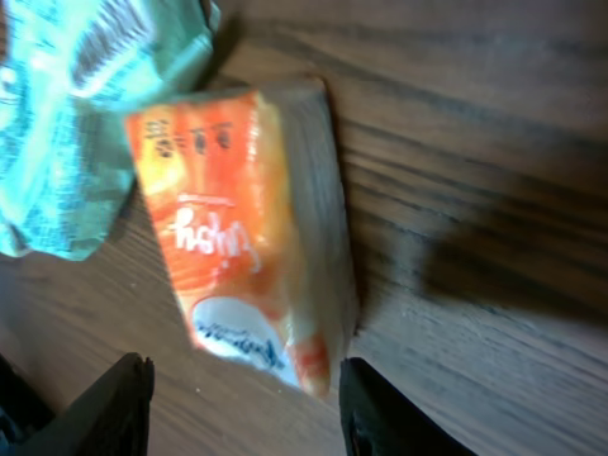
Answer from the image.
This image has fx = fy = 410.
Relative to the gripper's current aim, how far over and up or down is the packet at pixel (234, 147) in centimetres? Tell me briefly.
Approximately 0.4 cm left and 5.0 cm up.
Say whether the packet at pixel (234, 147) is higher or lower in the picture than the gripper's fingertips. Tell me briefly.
In the picture, the packet at pixel (234, 147) appears higher than the gripper's fingertips.
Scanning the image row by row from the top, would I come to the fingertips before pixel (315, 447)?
Yes.
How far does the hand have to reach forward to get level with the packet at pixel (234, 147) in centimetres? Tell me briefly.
Close to 1.3 cm.
